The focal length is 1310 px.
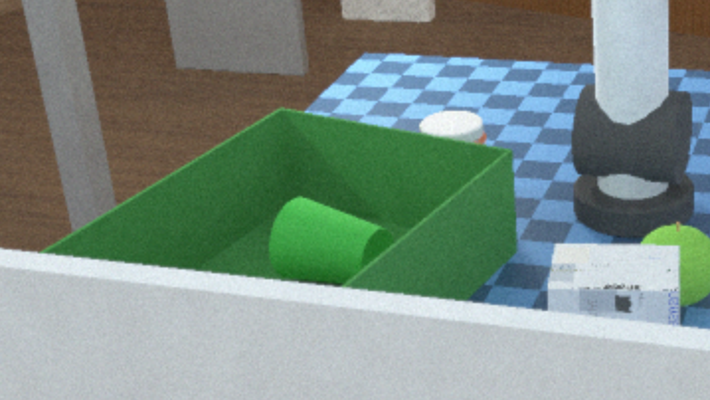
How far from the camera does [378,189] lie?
1461 millimetres

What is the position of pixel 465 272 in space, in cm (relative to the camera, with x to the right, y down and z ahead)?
(11.0, 7.2, 129.9)

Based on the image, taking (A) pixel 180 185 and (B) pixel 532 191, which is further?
(B) pixel 532 191

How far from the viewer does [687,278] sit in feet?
3.994

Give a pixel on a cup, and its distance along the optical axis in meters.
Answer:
[323, 242], 1.310 meters

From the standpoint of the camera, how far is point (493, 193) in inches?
51.91

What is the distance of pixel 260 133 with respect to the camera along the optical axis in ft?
4.821

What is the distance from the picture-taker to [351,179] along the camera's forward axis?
1.479 metres

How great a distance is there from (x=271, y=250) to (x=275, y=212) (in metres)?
0.187

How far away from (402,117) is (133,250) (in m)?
0.528

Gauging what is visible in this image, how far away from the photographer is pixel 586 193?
1420mm

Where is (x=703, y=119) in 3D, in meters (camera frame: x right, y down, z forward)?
(0.446, -0.103, 1.648)

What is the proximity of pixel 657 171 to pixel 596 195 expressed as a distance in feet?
0.267

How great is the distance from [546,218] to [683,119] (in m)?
0.189

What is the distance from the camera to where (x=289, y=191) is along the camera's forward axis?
5.038 ft

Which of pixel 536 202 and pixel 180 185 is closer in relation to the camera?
pixel 180 185

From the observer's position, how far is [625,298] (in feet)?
3.686

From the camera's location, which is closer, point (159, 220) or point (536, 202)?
point (159, 220)
